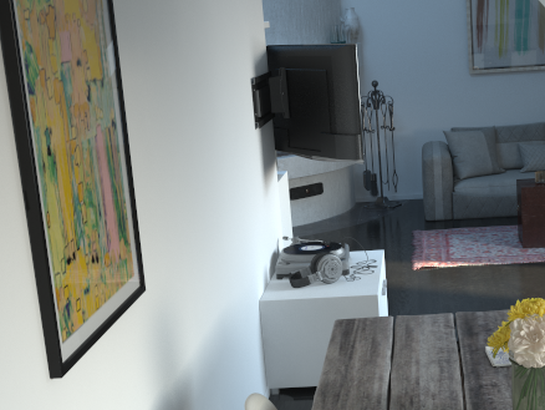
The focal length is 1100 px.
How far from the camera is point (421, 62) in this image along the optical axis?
11.1 metres

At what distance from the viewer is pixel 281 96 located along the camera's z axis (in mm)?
6423

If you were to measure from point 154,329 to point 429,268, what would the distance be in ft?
16.1

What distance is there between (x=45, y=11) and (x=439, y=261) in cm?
607

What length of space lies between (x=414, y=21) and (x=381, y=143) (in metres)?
1.24

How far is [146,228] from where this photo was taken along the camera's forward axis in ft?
11.5

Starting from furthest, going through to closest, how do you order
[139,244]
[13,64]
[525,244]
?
[525,244]
[139,244]
[13,64]

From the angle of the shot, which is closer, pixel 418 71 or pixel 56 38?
pixel 56 38

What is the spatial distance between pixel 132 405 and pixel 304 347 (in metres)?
2.49

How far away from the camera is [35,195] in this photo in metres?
2.47

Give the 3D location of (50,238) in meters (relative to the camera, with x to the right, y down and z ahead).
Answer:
(-0.50, 0.08, 2.55)

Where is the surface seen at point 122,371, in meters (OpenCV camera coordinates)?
(-0.42, 0.47, 3.12)

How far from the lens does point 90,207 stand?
9.39ft

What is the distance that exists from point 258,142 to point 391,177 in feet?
18.0

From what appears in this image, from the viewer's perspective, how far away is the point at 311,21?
10375 mm

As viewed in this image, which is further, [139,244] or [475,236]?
[475,236]

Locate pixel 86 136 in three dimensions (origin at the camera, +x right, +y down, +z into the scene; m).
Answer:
(-0.46, -0.17, 2.87)

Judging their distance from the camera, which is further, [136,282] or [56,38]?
[136,282]

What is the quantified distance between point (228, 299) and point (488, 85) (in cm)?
685

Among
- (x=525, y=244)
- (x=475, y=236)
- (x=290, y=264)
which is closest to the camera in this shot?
(x=290, y=264)

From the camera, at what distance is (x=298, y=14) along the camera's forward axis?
1024 centimetres

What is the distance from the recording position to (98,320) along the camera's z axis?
2.86 m

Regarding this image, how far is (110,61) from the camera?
10.3ft
